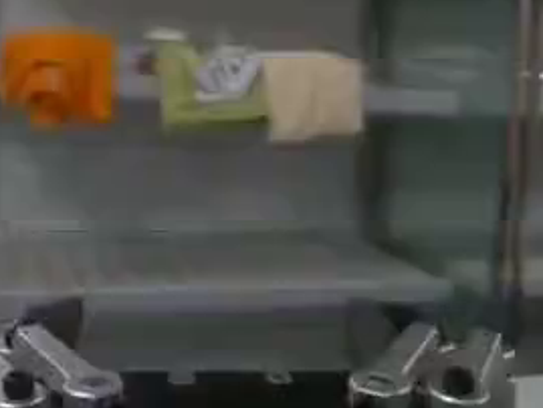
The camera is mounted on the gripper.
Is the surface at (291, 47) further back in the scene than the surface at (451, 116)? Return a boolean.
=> True
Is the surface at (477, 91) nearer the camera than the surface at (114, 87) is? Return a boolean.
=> False
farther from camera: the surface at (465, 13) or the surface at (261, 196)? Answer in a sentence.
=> When the surface at (465, 13) and the surface at (261, 196) are compared by camera distance, the farther is the surface at (261, 196).
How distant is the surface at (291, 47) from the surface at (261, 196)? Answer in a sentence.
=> The actual distance between the surface at (261, 196) and the surface at (291, 47) is close to 1.2ft.
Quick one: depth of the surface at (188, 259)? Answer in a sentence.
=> The distance between the lens and the surface at (188, 259) is 4.3ft.
